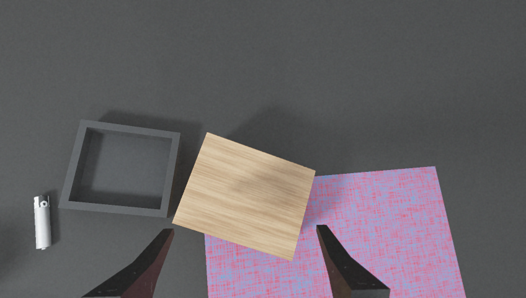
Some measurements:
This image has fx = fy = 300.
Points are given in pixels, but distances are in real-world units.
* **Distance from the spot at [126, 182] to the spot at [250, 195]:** 5.0 inches
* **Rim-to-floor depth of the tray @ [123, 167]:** 0.6 inches
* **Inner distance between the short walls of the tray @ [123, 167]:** 2.9 inches
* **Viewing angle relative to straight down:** 18 degrees
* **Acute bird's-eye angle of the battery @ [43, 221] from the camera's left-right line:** 78 degrees
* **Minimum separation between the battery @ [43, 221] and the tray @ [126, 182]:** 0.6 inches
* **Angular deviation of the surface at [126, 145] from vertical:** 90 degrees
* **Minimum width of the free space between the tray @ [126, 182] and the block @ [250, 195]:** 0.4 inches
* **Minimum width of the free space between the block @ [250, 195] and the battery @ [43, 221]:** 4.2 inches
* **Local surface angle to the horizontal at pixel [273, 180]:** 0 degrees
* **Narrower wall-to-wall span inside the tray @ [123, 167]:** 2.6 inches
